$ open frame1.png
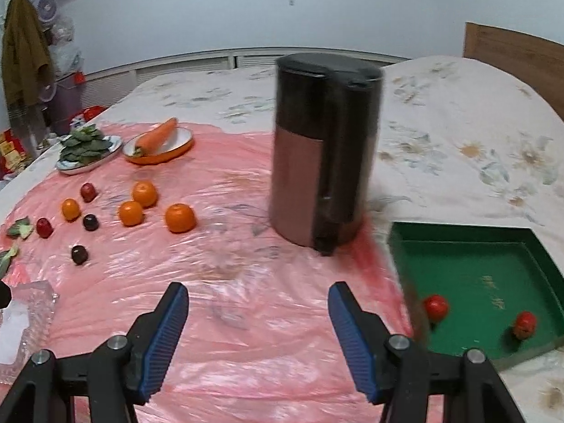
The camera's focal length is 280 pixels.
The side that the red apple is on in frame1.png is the right.
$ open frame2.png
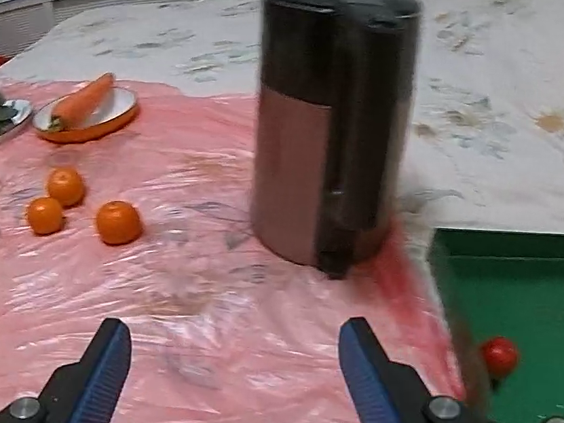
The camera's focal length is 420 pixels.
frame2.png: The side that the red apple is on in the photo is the right.
